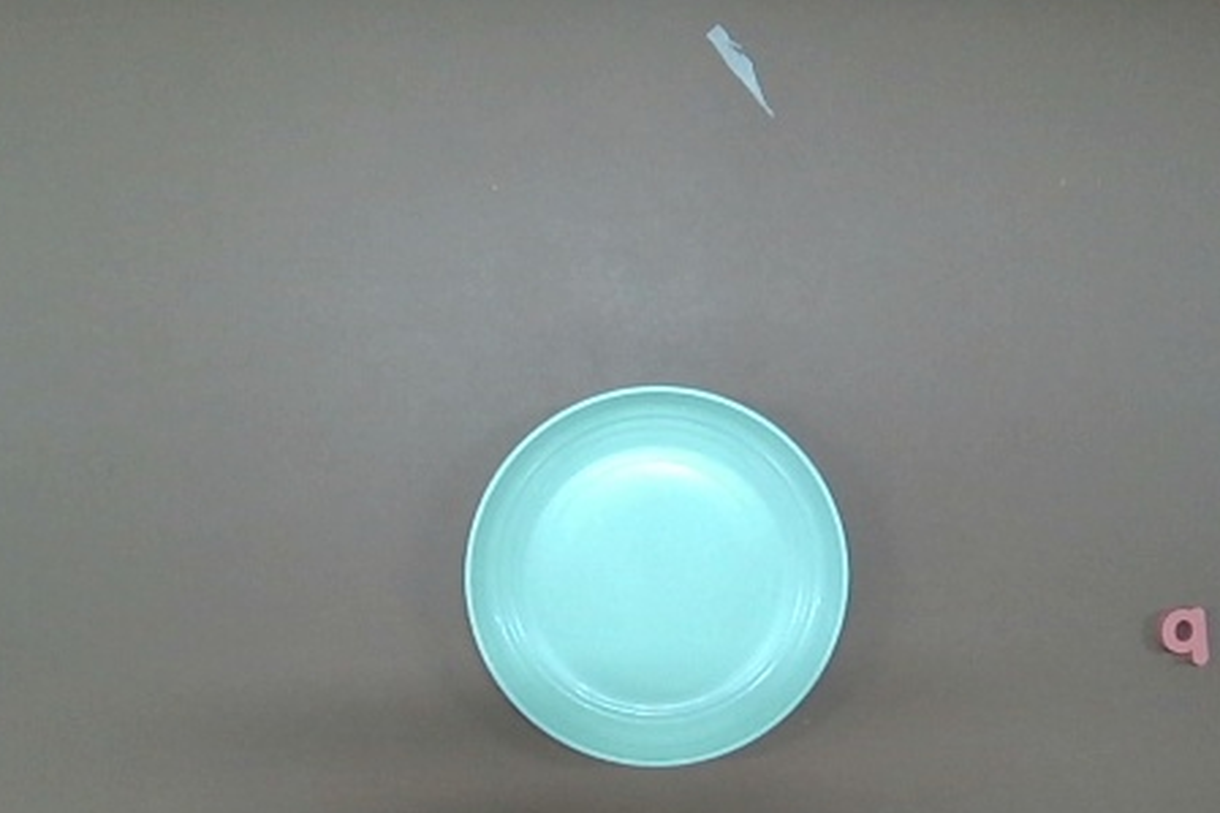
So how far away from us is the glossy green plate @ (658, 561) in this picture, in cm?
around 56.2 centimeters
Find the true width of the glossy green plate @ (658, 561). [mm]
around 196 millimeters
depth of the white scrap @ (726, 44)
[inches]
around 21.5 inches
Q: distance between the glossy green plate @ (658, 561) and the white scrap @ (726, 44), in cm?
around 27.2 centimeters
